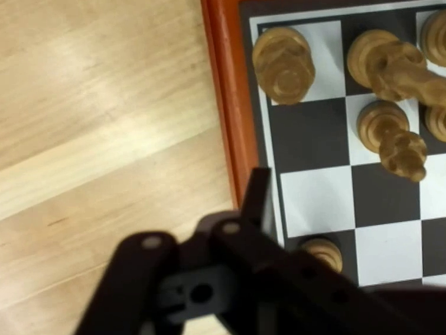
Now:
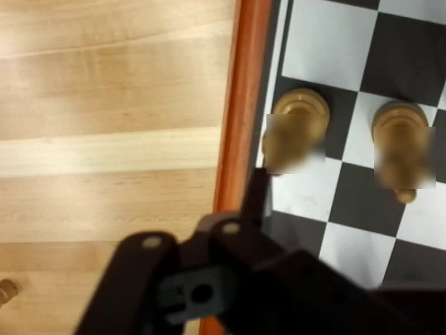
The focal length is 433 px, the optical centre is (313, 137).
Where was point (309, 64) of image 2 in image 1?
[310, 218]
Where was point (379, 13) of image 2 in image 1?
[352, 167]
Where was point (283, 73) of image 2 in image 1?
[289, 234]
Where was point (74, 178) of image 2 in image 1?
out of view
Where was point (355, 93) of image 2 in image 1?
[353, 230]
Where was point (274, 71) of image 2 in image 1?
[281, 235]
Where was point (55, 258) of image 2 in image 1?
out of view
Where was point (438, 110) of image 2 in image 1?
[422, 220]
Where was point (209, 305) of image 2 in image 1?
on the gripper
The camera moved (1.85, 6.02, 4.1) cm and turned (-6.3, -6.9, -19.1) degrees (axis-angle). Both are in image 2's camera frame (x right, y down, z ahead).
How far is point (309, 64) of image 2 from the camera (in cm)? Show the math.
Match in image 1: (310, 218)
Lens distortion: small
Without the rotation = (310, 218) rotated by (6.3, 6.9, 19.1) degrees = (343, 174)
Parallax in y = 174 - 64 = 110 px
Pixels from centre = 174 - 137 = 37 px
Depth = (focal length · move down - pixels from centre · move ahead) / parallax = (433 · 6.02 - 37 · 4.1) / 110 = (2606.66 - 151.7) / 110 = 2454.96 / 110 = 22.3 cm
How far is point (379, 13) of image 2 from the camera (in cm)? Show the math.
Match in image 1: (352, 167)
Lens distortion: small
Without the rotation = (352, 167) rotated by (6.3, 6.9, 19.1) degrees = (400, 140)
Parallax in y = 140 - 13 = 127 px
Pixels from centre = 140 - 137 = 3 px
Depth = (focal length · move down - pixels from centre · move ahead) / parallax = (433 · 6.02 - 3 · 4.1) / 127 = (2606.66 - 12.3) / 127 = 2594.36 / 127 = 20.4 cm
